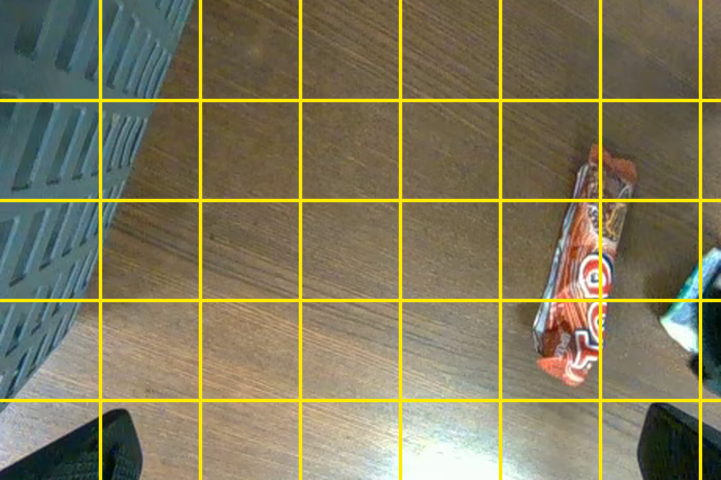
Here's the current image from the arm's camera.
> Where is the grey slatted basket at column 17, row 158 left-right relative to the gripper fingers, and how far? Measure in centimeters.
left: 10.4 cm
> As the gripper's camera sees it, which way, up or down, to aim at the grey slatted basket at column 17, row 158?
up
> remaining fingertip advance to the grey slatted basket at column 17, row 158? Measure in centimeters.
approximately 6.7 cm
